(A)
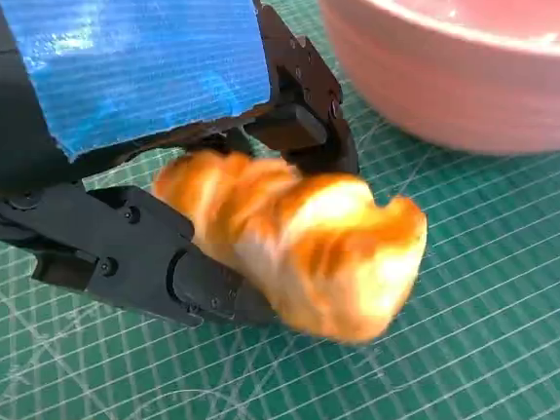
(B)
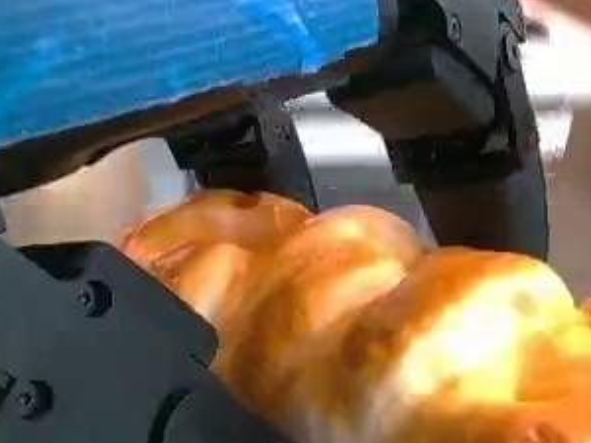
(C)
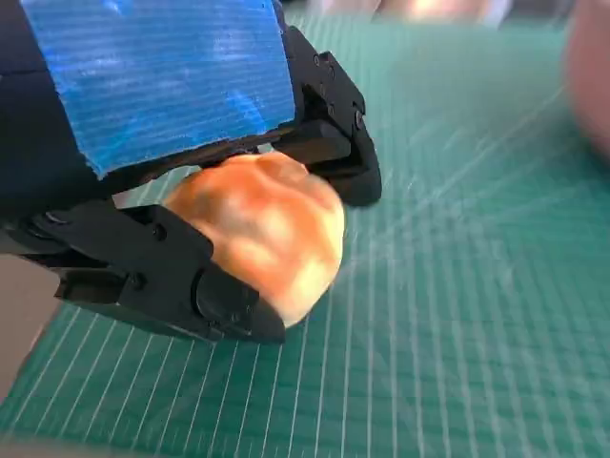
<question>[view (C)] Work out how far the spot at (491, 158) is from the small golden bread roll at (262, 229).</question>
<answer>about 180 millimeters</answer>
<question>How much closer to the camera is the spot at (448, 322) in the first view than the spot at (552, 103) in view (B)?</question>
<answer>948 millimeters</answer>
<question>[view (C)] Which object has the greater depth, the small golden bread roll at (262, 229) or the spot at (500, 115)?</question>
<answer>the spot at (500, 115)</answer>
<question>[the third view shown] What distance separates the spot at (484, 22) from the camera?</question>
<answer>about 390 millimeters</answer>
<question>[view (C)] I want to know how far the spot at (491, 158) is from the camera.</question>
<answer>about 232 millimeters</answer>
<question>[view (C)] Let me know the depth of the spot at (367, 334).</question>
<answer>about 151 millimeters</answer>
